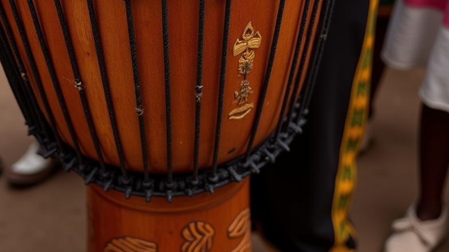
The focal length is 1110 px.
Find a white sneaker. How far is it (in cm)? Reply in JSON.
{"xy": [31, 167], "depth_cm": 322.8}
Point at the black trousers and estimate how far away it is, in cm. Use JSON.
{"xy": [326, 143], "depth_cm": 265.5}
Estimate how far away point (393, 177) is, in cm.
320.1
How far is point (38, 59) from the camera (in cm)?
212.2
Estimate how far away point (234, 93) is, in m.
2.083
